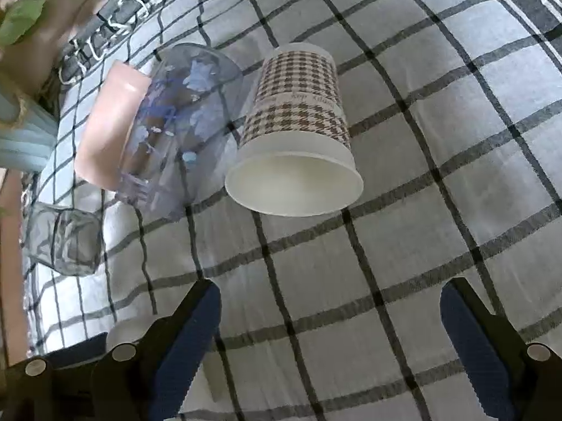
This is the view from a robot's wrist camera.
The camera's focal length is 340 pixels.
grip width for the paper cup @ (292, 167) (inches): 2.3
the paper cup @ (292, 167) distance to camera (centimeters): 18.5
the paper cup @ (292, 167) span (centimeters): 10.1
